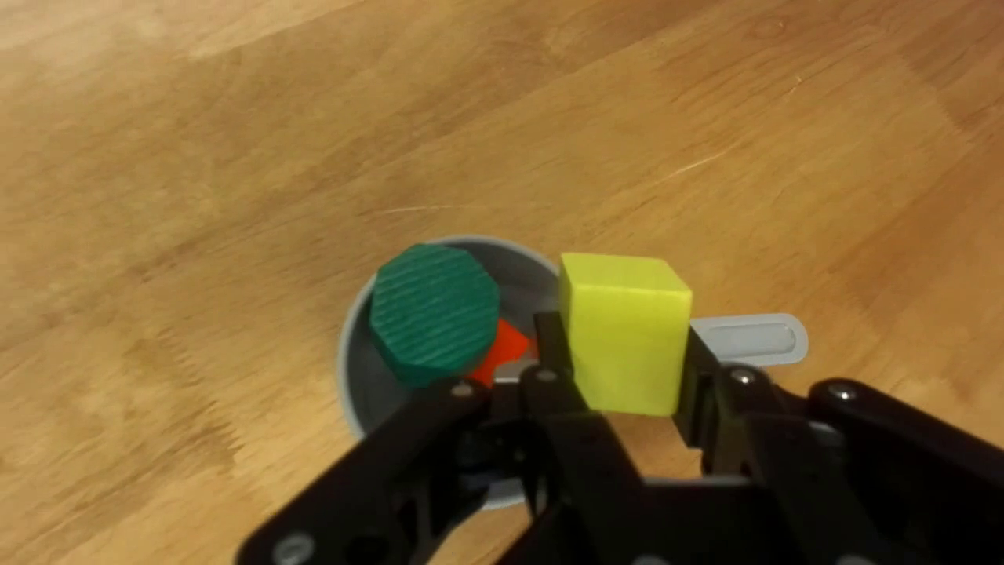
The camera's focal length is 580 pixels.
The maximum extent of the yellow-green block at pixel (x=625, y=297) is roughly four centimetres.
The span of the yellow-green block at pixel (x=625, y=297) from edge to edge is three centimetres.
Between the yellow-green block at pixel (x=625, y=297) and the red block at pixel (x=511, y=346), the nearer to the camera turns out to be the yellow-green block.
